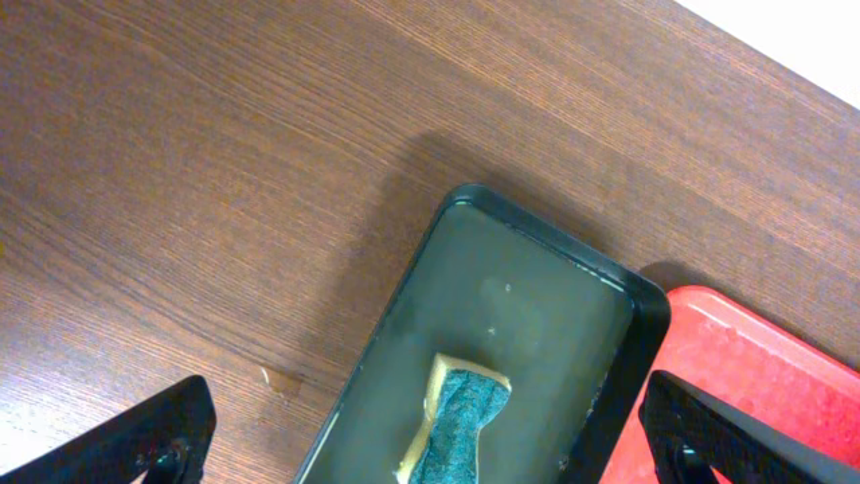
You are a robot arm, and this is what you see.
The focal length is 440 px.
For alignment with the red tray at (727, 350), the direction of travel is right.
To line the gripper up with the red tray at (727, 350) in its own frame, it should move 0.247 metres right and 0.167 metres down.
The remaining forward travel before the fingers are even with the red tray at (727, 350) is 0.214 metres.
